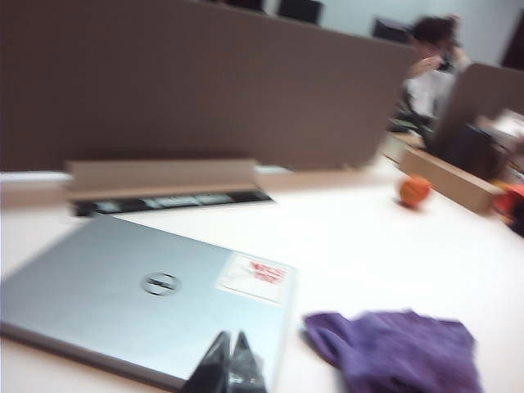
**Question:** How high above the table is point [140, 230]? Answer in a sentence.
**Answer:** Relative to the table, the height of point [140, 230] is 2.2 centimetres.

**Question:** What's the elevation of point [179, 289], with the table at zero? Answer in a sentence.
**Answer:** Measured up from the table, point [179, 289] is at 2.2 centimetres.

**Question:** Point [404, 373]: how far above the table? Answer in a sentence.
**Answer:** Point [404, 373] is 5.1 centimetres above the table.

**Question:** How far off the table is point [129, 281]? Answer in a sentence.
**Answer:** Relative to the table, the height of point [129, 281] is 2.2 centimetres.

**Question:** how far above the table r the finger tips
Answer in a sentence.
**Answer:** The tool tip's height over the table is 26.5 centimetres.

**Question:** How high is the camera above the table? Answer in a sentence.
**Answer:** The lens's height over the table is 34.1 centimetres.

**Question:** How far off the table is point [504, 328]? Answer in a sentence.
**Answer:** Point [504, 328] is 0.0 centimetres above the table.

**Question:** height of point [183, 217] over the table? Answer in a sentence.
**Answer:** Point [183, 217] is 0.0 centimetres above the table.

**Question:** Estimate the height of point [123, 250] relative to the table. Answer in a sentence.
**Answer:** Relative to the table, the height of point [123, 250] is 2.2 centimetres.

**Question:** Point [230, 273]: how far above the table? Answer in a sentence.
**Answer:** Relative to the table, the height of point [230, 273] is 2.1 centimetres.

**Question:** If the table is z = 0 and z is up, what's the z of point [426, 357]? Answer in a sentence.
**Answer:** Point [426, 357] is 4.8 centimetres above the table.

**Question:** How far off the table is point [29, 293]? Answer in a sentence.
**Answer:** Point [29, 293] is 2.3 centimetres above the table.

